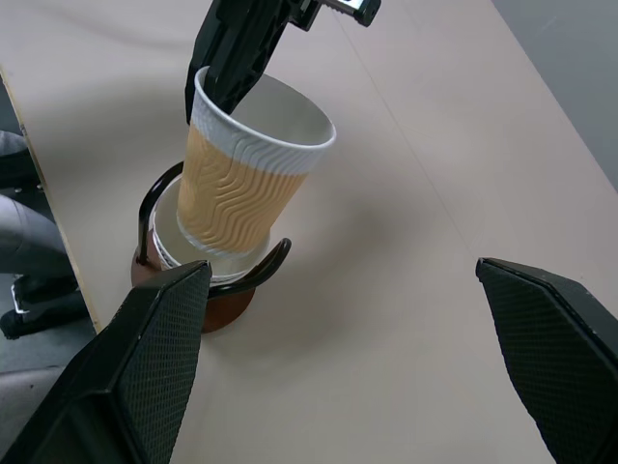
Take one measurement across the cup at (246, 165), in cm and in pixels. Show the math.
Real span ≈ 6.5 cm
Opposite edges: (186, 157), (307, 174)
Span in pixels = √((307 - 186)² + (174 - 157)²) = 122 px
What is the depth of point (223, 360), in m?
0.319
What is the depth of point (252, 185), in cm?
19.3
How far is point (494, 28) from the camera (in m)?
0.740
